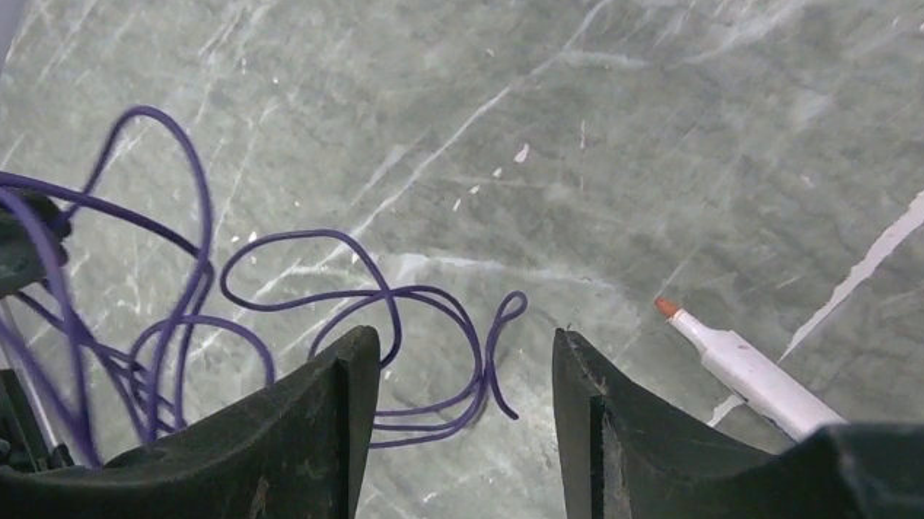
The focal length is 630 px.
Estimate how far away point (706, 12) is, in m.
0.18
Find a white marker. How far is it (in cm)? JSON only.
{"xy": [749, 375], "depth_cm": 16.1}
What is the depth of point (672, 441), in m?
0.08
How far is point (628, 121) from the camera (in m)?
0.19
